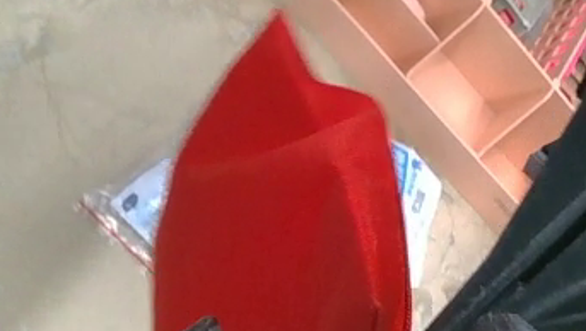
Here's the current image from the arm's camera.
**Is the point at (x=77, y=292) further away from the camera than the point at (x=569, y=157)? Yes or no?**
yes

**Estimate depth: the point at (x=251, y=239). (in cm)**
21.0 cm

**Please report the distance between the lens and the point at (x=127, y=115). (in cm)**
45.9 cm

**I'd like the distance from the camera to the point at (x=246, y=260). (in cm)**
21.1 cm

**The point at (x=0, y=161) and the point at (x=535, y=244): which is further from the camera?**
the point at (x=0, y=161)

